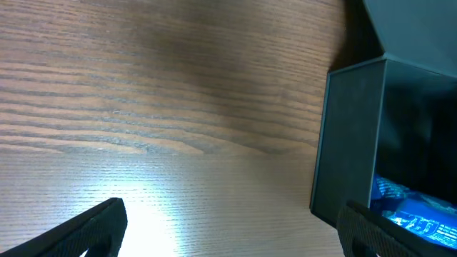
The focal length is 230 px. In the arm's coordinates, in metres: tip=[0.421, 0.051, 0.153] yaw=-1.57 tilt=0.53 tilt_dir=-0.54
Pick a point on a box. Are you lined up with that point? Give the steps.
Box: at (390, 93)
Where the gripper would land: (185, 158)
Error right in the image ~ 0.284 m
Error up in the image ~ 0.084 m
Image right, in the arm's axes = (cos(yaw), sin(yaw)) = (cos(-1.57), sin(-1.57)) = (0.001, -1.000)
Image up, in the arm's axes = (-sin(yaw), cos(yaw)) = (1.000, 0.001)
Move = error right * image right + error up * image up = 0.284 * (0.001, -1.000) + 0.084 * (1.000, 0.001) = (0.084, -0.284) m
Goal = tip + move = (0.421, 0.051) + (0.084, -0.284) = (0.505, -0.233) m
Length of the move = sqrt(0.084**2 + (-0.284)**2) = 0.296 m
Lined up (within 0.02 m)? 0.296 >= 0.02, so no
